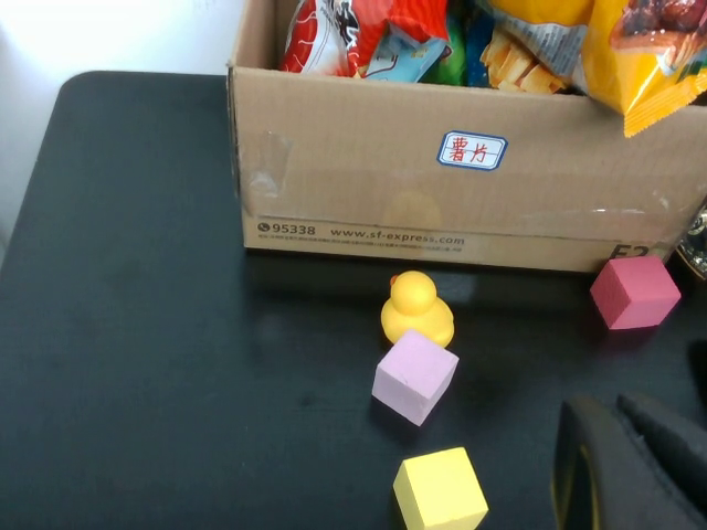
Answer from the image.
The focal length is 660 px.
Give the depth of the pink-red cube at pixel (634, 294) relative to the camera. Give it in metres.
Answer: Its depth is about 0.452 metres.
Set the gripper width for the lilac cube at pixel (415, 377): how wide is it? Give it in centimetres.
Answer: Maybe 4.2 centimetres.
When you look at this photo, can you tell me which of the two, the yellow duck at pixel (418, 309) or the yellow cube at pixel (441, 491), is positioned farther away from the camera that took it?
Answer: The farther one is the yellow duck.
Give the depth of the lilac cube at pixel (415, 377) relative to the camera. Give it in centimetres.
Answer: 39.8 centimetres or so.
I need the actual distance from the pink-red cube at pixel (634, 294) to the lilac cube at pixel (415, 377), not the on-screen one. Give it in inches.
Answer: About 6.6 inches.
